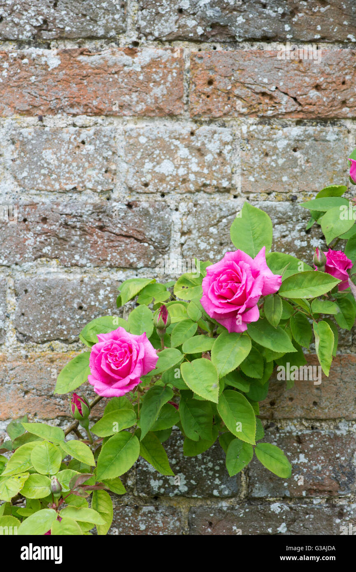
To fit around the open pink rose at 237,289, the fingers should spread 73 millimetres.
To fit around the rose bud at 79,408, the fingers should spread 18 millimetres.
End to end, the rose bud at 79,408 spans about 31 millimetres.
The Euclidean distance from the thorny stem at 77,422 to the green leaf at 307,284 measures 257 millimetres.
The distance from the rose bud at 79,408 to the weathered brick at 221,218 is 253 millimetres.
